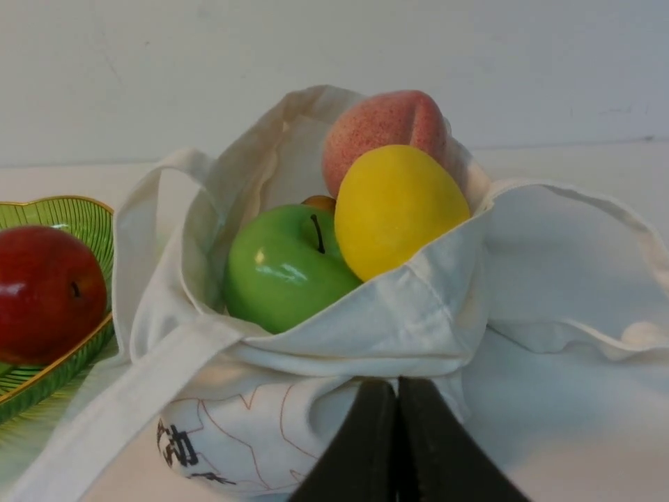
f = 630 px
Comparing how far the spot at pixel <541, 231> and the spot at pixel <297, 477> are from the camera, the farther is the spot at pixel <541, 231>.
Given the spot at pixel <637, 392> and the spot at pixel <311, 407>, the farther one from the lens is the spot at pixel <637, 392>.
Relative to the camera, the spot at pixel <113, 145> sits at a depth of 619 millimeters.
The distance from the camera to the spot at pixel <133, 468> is 317 millimeters.
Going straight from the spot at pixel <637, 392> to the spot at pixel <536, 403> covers 52 millimeters.
